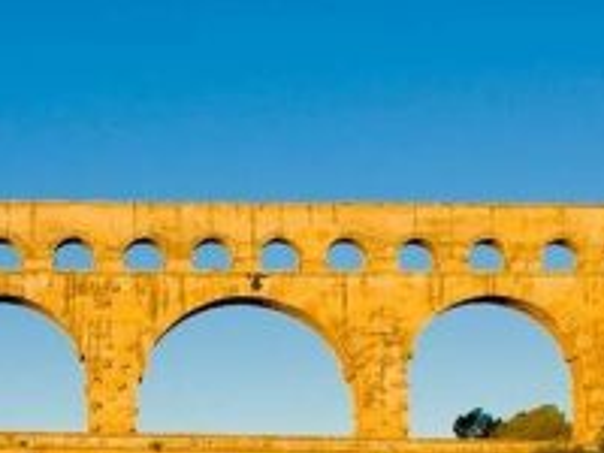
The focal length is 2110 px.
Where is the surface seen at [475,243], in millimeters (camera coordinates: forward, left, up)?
(65705, -5223, -522)

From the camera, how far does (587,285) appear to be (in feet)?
214

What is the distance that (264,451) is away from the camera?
6006 centimetres

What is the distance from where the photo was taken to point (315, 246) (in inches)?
2549

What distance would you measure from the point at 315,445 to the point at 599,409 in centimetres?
917

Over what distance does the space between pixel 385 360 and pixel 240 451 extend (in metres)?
5.74

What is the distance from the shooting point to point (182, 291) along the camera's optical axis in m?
62.6

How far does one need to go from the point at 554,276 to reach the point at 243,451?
11.6 m

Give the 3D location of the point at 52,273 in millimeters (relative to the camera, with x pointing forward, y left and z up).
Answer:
(62144, 7341, -1372)

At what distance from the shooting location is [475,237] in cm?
6552

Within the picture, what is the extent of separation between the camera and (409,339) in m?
63.4

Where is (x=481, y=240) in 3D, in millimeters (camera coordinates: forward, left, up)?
(65671, -5400, -430)

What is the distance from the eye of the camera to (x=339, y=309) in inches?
2496

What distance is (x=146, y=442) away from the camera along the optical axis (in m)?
59.3

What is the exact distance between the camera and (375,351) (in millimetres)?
63089
